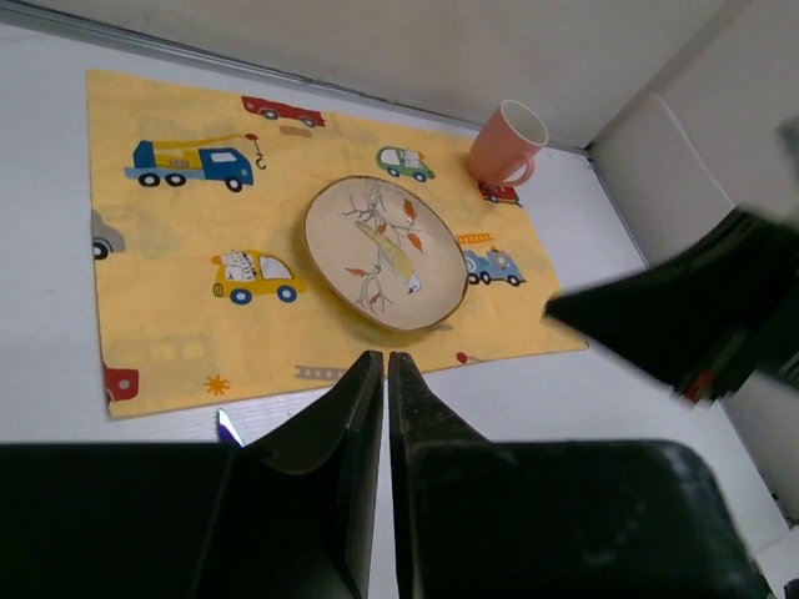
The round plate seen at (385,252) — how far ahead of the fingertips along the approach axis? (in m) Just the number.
0.311
